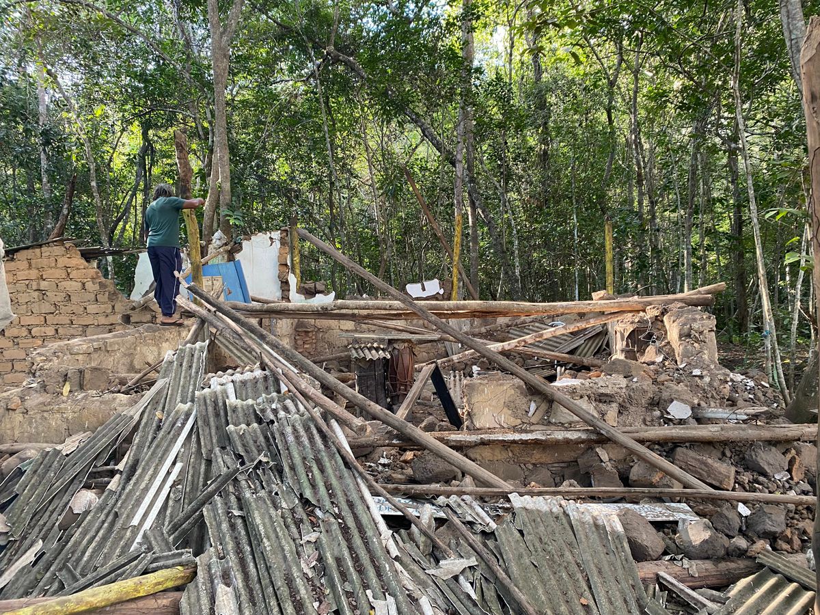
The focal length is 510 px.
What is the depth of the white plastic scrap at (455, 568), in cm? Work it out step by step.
Endpoints: (430, 575), (473, 557)
Actual span ≈ 25.9 cm
Span in pixels = √((473 − 430)² + (575 − 557)²) = 47 px
Depth = focal length × actual span ÷ span in pixels = 510 × 25.9 ÷ 47 = 281.0 cm
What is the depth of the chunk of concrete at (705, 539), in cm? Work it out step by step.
Endpoints: (675, 540), (729, 540)
Actual span ≈ 36.8 cm
Span in pixels = 729 − 675 = 54 px
Depth = focal length × actual span ÷ span in pixels = 510 × 36.8 ÷ 54 = 347.6 cm
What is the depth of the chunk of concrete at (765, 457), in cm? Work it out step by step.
Endpoints: (746, 449), (786, 470)
Actual span ≈ 38.3 cm
Span in pixels = √((786 − 746)² + (470 − 449)²) = 45 px
Depth = focal length × actual span ÷ span in pixels = 510 × 38.3 ÷ 45 = 434.1 cm
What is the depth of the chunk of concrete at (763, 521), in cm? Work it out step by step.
Endpoints: (745, 522), (786, 522)
Actual span ≈ 29.8 cm
Span in pixels = 786 − 745 = 41 px
Depth = focal length × actual span ÷ span in pixels = 510 × 29.8 ÷ 41 = 370.7 cm
